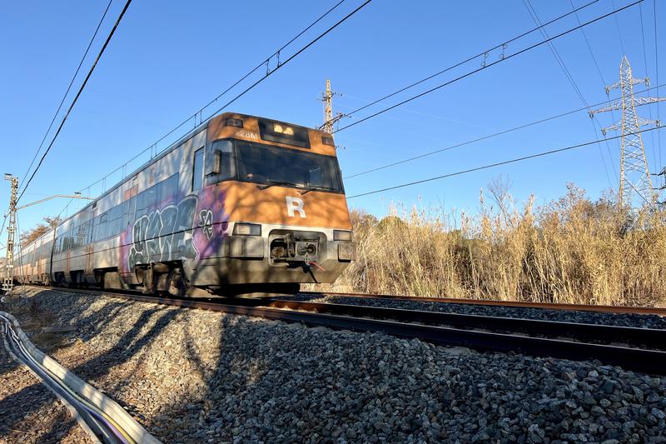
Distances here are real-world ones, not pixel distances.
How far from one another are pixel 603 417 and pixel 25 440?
4.29m

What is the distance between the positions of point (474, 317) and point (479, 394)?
10.1 ft

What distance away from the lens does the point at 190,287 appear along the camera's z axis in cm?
913

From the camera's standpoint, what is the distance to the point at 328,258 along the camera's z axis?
334 inches

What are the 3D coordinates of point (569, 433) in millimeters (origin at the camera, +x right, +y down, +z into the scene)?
(1219, 1092, 2270)

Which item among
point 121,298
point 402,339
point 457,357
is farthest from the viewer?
point 121,298

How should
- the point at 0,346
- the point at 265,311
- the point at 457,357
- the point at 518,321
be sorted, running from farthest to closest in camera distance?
the point at 0,346
the point at 265,311
the point at 518,321
the point at 457,357

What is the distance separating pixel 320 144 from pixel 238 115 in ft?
6.37

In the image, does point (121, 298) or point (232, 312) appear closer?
point (232, 312)

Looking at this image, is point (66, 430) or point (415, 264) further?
point (415, 264)

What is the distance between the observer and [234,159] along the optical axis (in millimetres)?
7930

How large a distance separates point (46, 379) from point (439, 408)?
16.1 feet

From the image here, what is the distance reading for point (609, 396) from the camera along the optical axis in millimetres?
2521

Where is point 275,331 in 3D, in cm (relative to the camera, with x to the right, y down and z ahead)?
(-72, 137, 551)

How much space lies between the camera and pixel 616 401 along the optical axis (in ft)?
8.12

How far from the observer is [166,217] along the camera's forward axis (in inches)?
378

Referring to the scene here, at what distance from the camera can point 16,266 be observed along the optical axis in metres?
40.6

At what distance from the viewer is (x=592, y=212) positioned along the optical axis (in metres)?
10.1

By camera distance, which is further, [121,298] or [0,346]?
[121,298]

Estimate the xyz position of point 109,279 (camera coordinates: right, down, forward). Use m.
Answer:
(-7.26, 1.87, 14.27)

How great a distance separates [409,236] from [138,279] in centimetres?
753

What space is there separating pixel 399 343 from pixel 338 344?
2.30ft

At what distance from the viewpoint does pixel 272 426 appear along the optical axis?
130 inches
